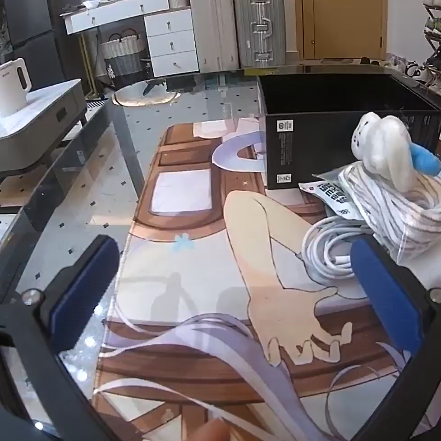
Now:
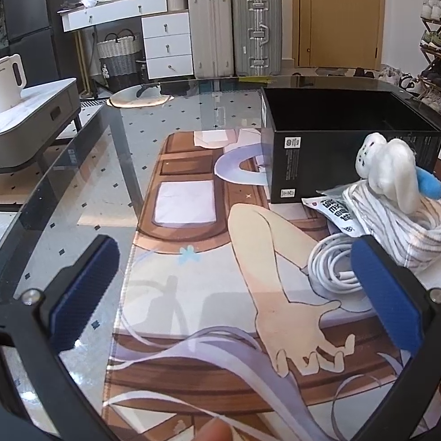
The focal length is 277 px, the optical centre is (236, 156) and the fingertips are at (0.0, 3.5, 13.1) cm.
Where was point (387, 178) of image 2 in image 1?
[379, 155]
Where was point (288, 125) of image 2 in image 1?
[282, 109]
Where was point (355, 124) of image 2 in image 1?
[353, 107]
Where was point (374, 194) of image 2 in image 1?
[369, 174]
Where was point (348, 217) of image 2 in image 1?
[344, 200]
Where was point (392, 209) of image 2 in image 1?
[388, 189]
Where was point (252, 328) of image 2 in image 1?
[245, 314]
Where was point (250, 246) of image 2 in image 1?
[245, 233]
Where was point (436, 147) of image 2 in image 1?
[437, 127]
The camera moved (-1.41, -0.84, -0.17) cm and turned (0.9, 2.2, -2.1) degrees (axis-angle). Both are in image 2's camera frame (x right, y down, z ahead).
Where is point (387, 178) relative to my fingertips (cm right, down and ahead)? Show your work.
In image 1: (379, 155)
Lens distortion: too large to triangulate
Estimated depth: about 14.3 cm
Right of the camera: about 8.7 cm
Down from the camera: about 1.3 cm
Offset = (right, down, depth) - fingertips = (8.7, 1.3, 14.3) - (0.0, 3.5, 13.1) = (8.7, -2.2, 1.2) cm
Would closing now pinch that exact spot? no
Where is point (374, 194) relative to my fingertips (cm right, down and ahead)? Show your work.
In image 1: (369, 174)
Lens distortion: too large to triangulate
Estimated depth: about 17.8 cm
Right of the camera: about 9.8 cm
Down from the camera: about 2.7 cm
Offset = (right, down, depth) - fingertips = (9.8, 2.7, 17.8) - (0.0, 3.5, 13.1) = (9.8, -0.8, 4.7) cm
Would closing now pinch that exact spot? no
